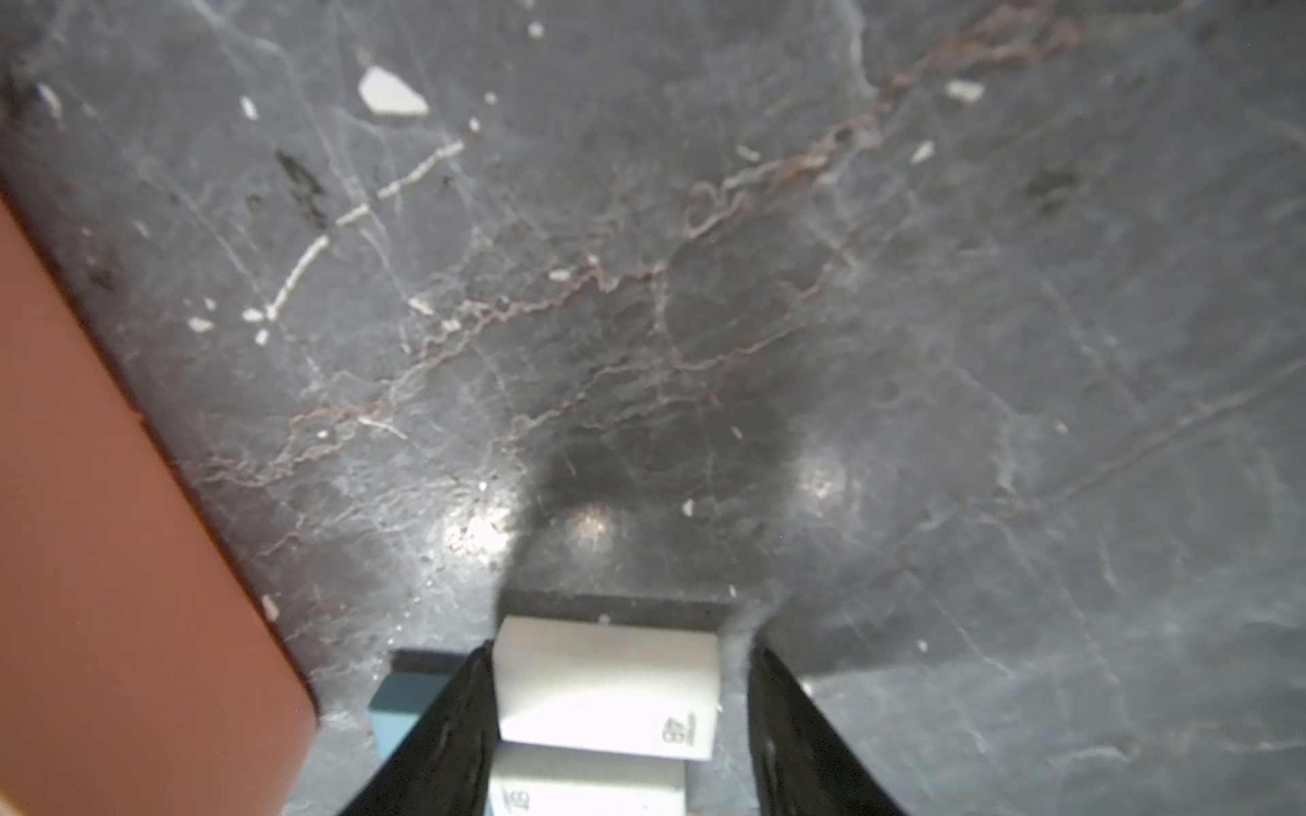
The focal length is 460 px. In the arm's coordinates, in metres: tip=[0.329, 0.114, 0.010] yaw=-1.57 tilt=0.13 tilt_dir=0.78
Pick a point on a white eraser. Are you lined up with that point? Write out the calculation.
White eraser: pixel (608, 689)
Going straight down, the gripper lands at: (633, 670)
Gap right in the image ≈ -0.004 m
Gap up in the image ≈ -0.001 m
Image right, in the arm's axes = (cos(yaw), sin(yaw)) = (cos(-1.57), sin(-1.57)) = (0.001, -1.000)
Image up, in the arm's axes = (-sin(yaw), cos(yaw)) = (1.000, 0.001)
Move = gap right * image right + gap up * image up = -0.004 * (0.001, -1.000) + (-0.001) * (1.000, 0.001) = (-0.001, 0.004) m
Target = tip + move = (0.329, 0.114) + (-0.001, 0.004) = (0.328, 0.118) m
Length of the move = sqrt((-0.001)^2 + 0.004^2) = 0.004 m
Lined up (within 0.02 m)? 0.004 < 0.02, so yes
